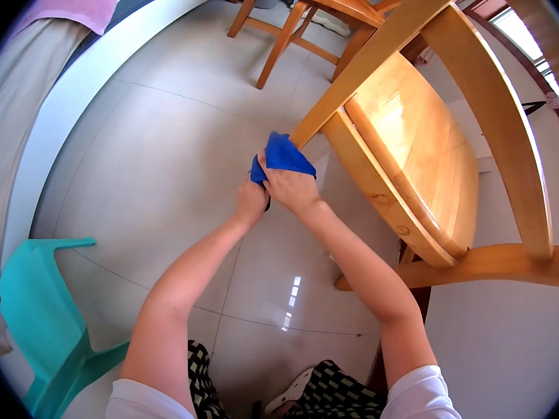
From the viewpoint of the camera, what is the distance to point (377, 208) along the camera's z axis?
30.6 cm

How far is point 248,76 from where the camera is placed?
73.7 cm

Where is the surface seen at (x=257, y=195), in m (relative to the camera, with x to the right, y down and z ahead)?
(-0.043, -0.027, 0.427)

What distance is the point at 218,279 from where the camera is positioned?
0.548 m

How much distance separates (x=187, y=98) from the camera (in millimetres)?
622

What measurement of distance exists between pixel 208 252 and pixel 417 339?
34.0 cm

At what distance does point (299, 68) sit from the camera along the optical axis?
799mm

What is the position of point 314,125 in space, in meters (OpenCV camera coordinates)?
(0.048, -0.116, 0.281)

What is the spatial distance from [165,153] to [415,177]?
2.054ft

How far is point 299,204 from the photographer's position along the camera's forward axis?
356 mm

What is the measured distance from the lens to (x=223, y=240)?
0.365m

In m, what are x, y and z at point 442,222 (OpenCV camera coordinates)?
(0.257, 0.021, 0.270)

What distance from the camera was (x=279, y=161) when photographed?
0.337 meters

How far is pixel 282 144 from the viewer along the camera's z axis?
33.0 cm
